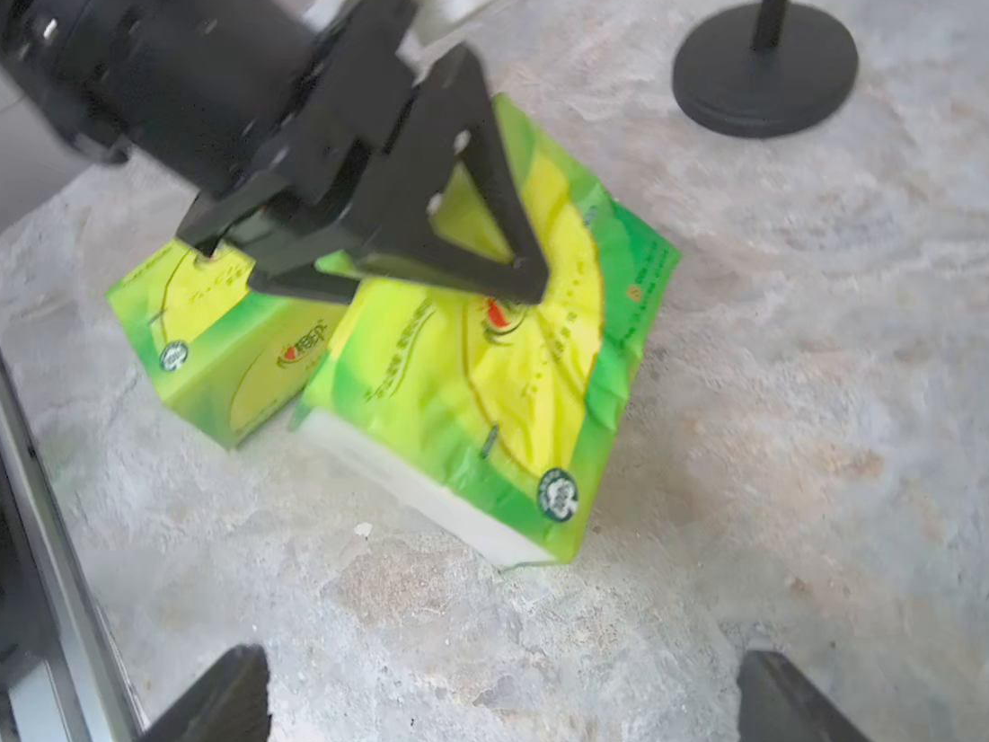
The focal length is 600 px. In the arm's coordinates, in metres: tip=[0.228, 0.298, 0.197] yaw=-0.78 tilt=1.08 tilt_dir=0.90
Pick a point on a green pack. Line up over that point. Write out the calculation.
Green pack: pixel (504, 402)
Spot straight below the gripper: (598, 739)
Gap right in the picture ≈ -0.014 m
Gap up in the picture ≈ 0.083 m
Picture right, in the arm's axes = (cos(yaw), sin(yaw)) = (cos(-0.78), sin(-0.78)) = (0.711, -0.703)
Picture up, in the arm's axes = (-sin(yaw), cos(yaw)) = (0.703, 0.711)
Move = gap right × picture right + gap up × picture up = -0.014 × (0.711, -0.703) + 0.083 × (0.703, 0.711) = (0.048, 0.069) m
Goal = tip + move = (0.228, 0.298) + (0.048, 0.069) = (0.276, 0.367) m
Distance to move = √(0.048² + 0.069²) = 0.084 m
Lined up already (within 0.02 m)? 0.084 ≥ 0.02, so no
